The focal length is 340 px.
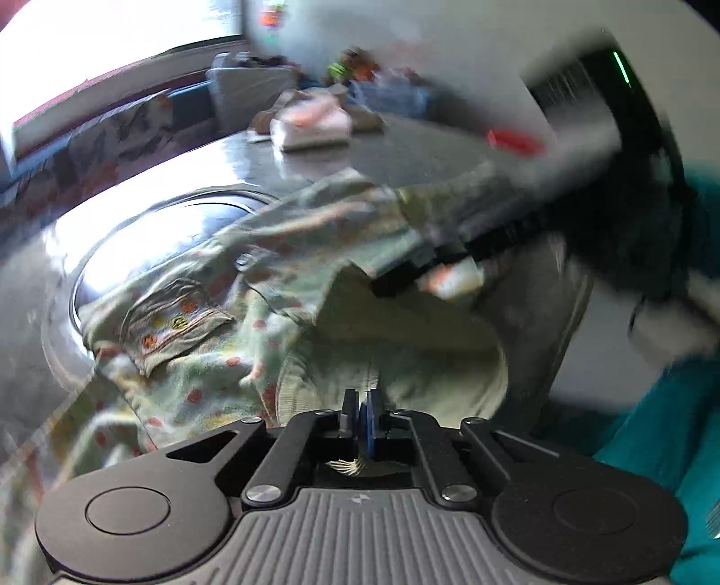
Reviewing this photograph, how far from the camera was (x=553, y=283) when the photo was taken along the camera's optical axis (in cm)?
27.3

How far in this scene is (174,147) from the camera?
57.36 inches

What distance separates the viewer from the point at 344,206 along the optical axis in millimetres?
321

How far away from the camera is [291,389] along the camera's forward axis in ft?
0.590

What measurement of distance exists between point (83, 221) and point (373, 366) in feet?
1.709

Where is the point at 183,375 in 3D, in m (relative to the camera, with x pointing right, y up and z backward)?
(-0.116, -0.040, -0.192)

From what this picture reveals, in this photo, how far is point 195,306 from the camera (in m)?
0.241

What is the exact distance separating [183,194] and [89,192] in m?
1.431

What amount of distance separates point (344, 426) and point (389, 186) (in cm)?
35.0

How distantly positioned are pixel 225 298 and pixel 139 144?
5.682 ft

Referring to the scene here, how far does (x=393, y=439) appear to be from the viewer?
0.335 feet

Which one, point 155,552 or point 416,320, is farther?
point 416,320

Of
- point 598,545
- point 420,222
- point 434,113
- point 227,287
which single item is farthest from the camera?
point 434,113

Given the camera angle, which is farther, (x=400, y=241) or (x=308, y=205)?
(x=308, y=205)

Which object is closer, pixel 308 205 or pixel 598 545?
pixel 598 545

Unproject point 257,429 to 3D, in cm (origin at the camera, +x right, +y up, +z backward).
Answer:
(-3.0, -3.3, -8.8)

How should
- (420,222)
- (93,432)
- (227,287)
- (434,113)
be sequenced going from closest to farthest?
(93,432) < (227,287) < (420,222) < (434,113)

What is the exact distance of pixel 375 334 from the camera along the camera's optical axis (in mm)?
206

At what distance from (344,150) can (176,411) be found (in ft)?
1.507

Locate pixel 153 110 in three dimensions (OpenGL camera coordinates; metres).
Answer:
(-1.130, 1.100, -1.288)

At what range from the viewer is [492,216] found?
0.134 meters

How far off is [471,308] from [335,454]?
0.586 ft

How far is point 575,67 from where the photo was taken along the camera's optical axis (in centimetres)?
11.2
